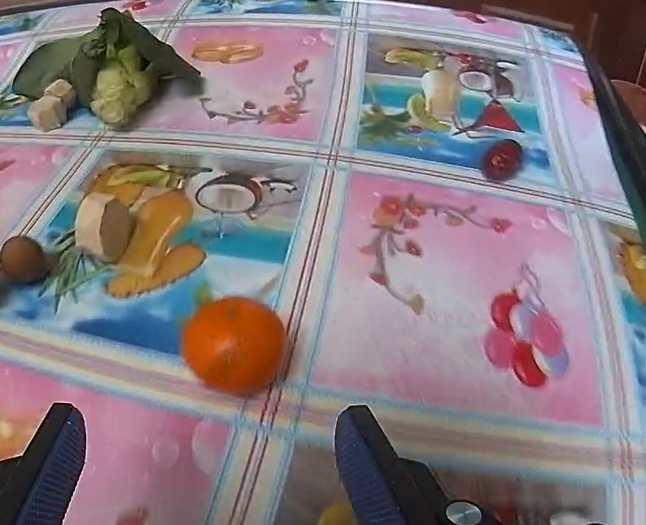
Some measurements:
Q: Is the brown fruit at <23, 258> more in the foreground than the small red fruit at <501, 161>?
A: yes
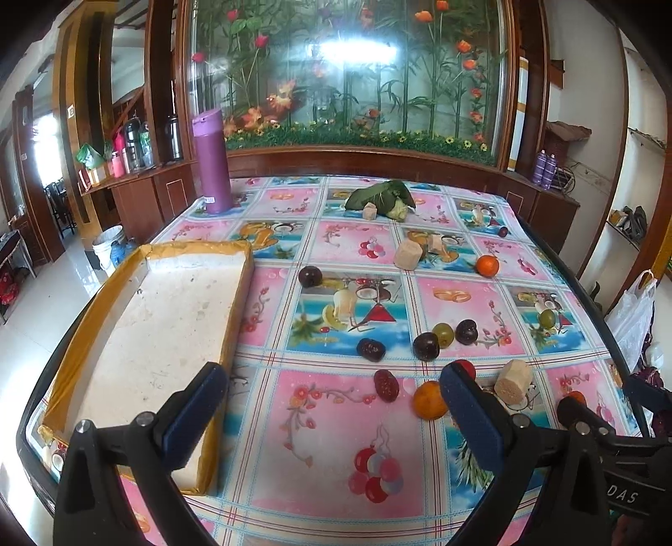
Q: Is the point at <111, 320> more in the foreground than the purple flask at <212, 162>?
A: yes
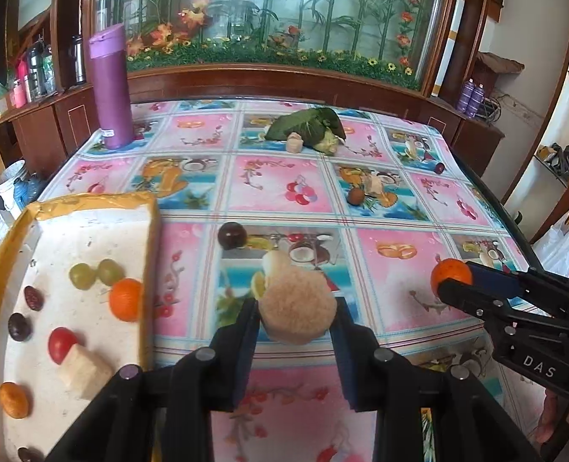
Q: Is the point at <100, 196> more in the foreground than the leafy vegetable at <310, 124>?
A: yes
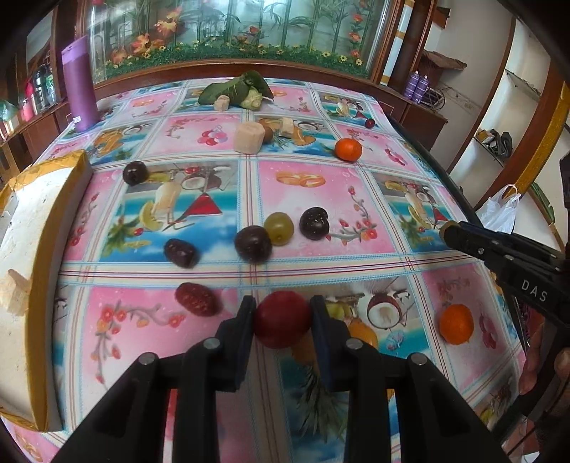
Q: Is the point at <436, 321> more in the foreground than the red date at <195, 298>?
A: no
